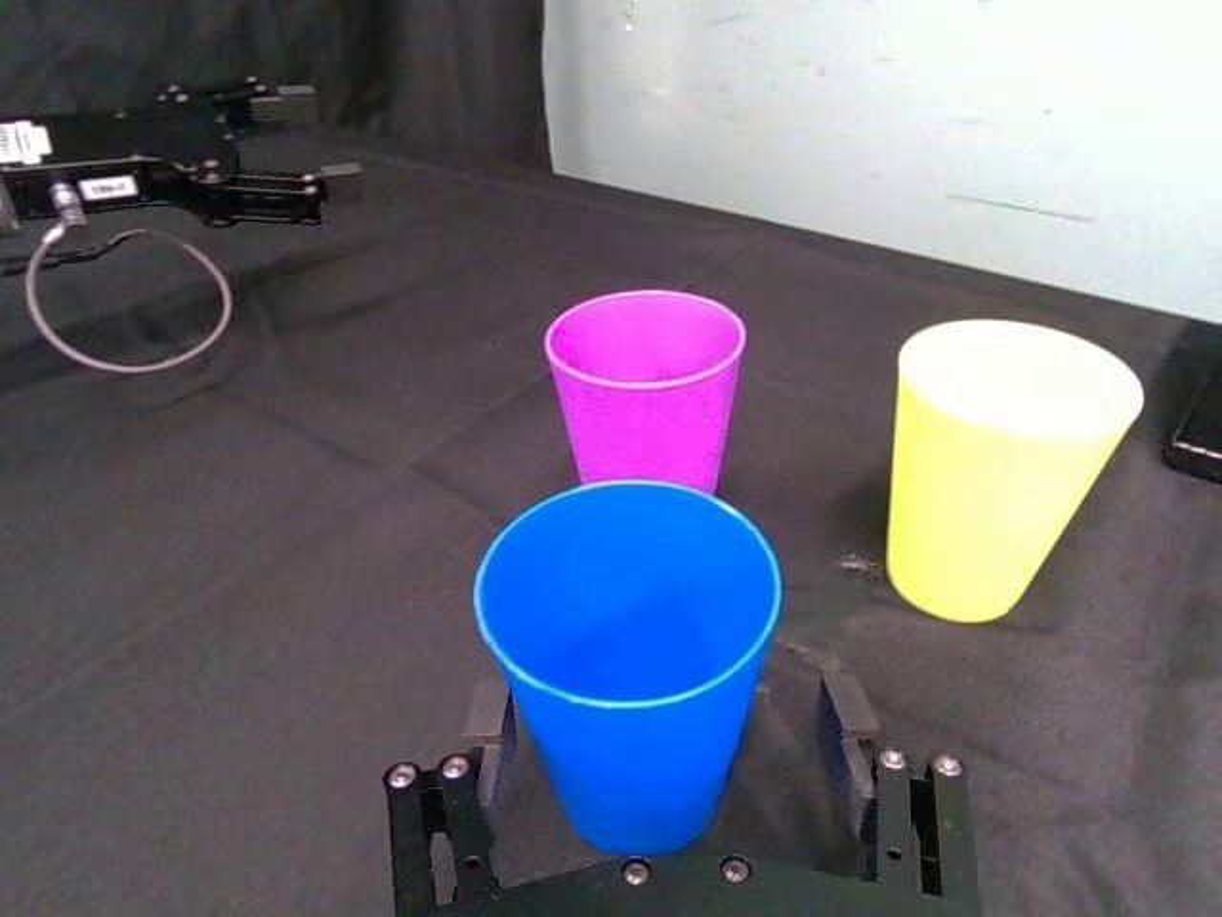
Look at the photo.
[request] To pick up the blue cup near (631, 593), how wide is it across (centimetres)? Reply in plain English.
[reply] The physical width of the blue cup near (631, 593) comes out to 6.1 cm.
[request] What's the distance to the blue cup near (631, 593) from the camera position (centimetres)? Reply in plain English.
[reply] The camera is separated from the blue cup near (631, 593) by 19.9 cm.
